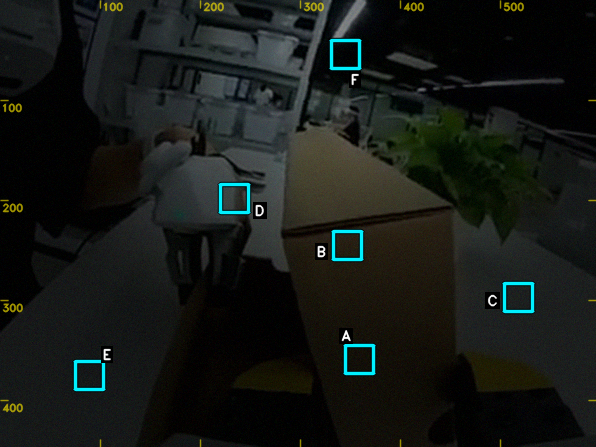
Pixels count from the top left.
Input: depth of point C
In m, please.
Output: 0.623
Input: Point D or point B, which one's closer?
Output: point B
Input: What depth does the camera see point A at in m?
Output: 0.092
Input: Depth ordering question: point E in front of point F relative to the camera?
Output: yes
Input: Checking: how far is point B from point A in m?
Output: 0.033
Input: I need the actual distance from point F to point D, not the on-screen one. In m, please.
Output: 4.950
